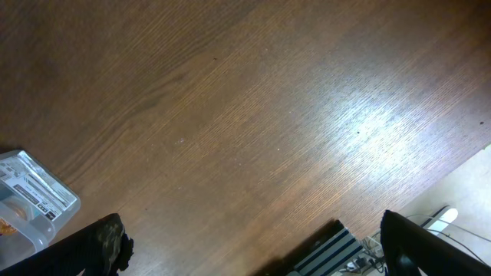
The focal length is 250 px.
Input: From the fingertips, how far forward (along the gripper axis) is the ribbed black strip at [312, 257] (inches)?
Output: Around 8.2 in
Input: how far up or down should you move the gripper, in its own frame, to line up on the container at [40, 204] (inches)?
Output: 4.8 in down
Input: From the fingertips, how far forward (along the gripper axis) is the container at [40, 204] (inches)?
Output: Around 6.2 in
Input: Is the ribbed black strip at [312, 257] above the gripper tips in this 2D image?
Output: No
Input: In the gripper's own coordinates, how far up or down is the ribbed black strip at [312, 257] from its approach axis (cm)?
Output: 26.8 cm down
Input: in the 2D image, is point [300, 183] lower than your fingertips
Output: No
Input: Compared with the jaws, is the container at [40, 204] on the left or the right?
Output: Left
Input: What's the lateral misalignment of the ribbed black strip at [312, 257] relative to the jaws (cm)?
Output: 10.9 cm right
